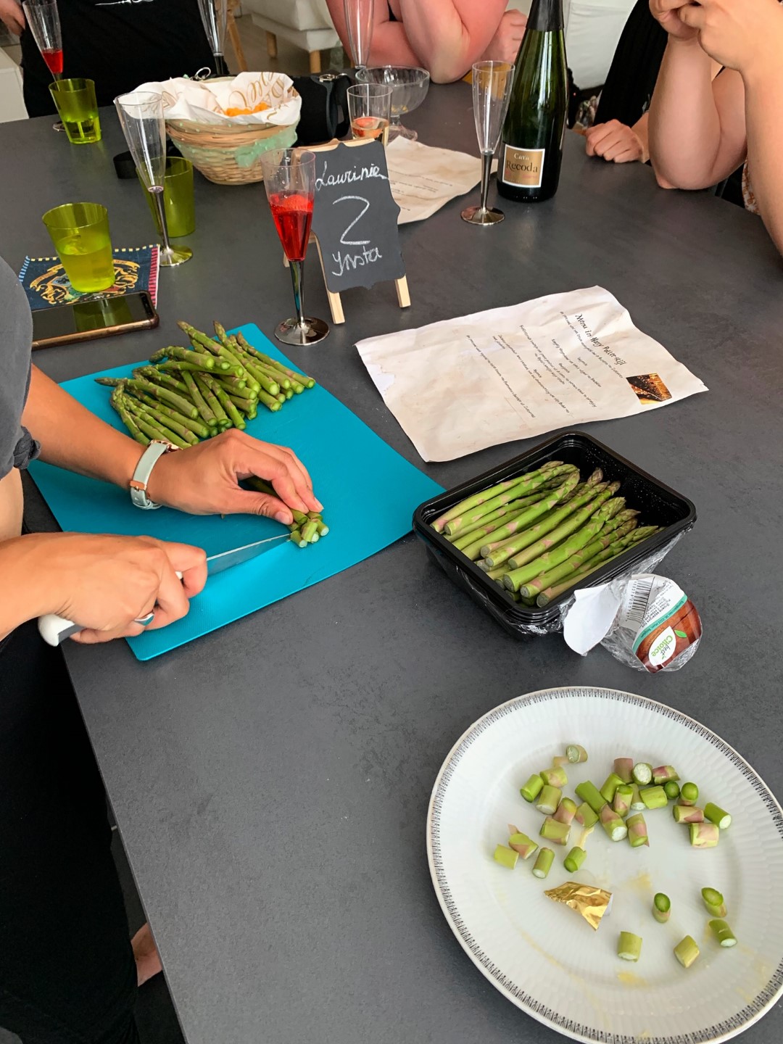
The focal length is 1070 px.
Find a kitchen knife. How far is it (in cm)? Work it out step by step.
Location: (215, 564)
Endpoints: (42, 637), (288, 535)
Apparent size = √((288 - 42)² + (637 - 535)²) = 266 px
Actual size ≈ 19.4 cm
Depth = focal length × actual size / apparent size = 1070 × 19.4 / 266 = 78.0 cm
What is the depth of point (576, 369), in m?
0.96
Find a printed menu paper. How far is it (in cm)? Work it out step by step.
Location: (522, 374)
Endpoints: (378, 386), (682, 365)
Apparent size = √((682 - 378)² + (386 - 365)²) = 305 px
Actual size ≈ 27.3 cm
Depth = focal length × actual size / apparent size = 1070 × 27.3 / 305 = 95.8 cm
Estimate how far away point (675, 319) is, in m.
1.04
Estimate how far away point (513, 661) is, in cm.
72.0
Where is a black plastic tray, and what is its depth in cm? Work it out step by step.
Location: (587, 460)
Endpoints: (436, 561), (670, 488)
Apparent size = √((670 - 436)² + (561 - 488)²) = 245 px
Actual size ≈ 17.3 cm
Depth = focal length × actual size / apparent size = 1070 × 17.3 / 245 = 75.6 cm
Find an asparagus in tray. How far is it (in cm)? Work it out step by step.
Location: (543, 529)
Endpoints: (438, 531), (657, 527)
Apparent size = √((657 - 438)² + (531 - 527)²) = 219 px
Actual size ≈ 15.6 cm
Depth = focal length × actual size / apparent size = 1070 × 15.6 / 219 = 76.2 cm
